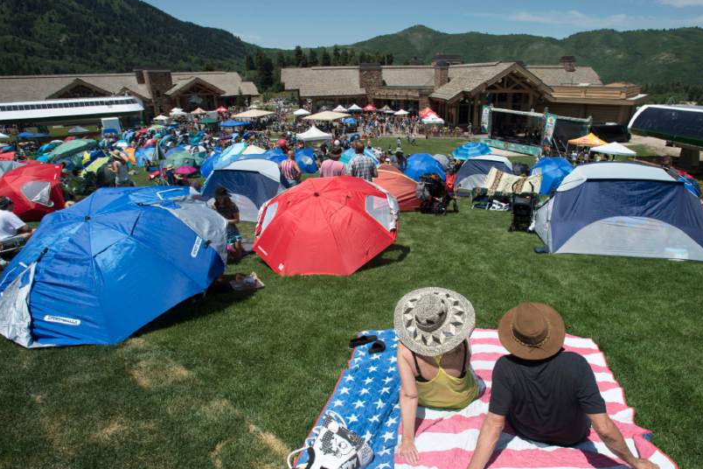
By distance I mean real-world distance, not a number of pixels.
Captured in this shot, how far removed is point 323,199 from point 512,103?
29316mm

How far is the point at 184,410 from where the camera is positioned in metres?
4.28

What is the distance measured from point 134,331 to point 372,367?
3209 millimetres

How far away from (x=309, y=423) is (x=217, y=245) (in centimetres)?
345

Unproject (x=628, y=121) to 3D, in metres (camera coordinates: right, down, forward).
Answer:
(20.55, -8.40, 28.85)

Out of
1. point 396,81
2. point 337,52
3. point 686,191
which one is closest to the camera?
point 686,191

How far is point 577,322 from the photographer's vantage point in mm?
5513

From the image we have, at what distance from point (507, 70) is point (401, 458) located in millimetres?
30259

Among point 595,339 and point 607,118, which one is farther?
point 607,118

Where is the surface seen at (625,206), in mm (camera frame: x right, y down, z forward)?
(5441, -547, 7687)

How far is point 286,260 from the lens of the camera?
7407 millimetres

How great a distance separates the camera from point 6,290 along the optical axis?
576cm

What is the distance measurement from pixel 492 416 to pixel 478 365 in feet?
5.48

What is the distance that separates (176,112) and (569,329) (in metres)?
38.0

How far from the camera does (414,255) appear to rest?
8.26 metres

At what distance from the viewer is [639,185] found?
7532mm

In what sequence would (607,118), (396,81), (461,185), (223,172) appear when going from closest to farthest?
(223,172) → (461,185) → (607,118) → (396,81)

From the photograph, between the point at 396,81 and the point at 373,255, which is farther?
the point at 396,81

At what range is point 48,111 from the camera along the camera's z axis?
35.2 m

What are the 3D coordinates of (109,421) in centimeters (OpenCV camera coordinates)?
(-239, 186, 419)

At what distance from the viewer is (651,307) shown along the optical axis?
5829 millimetres

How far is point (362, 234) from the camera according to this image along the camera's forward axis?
7391mm
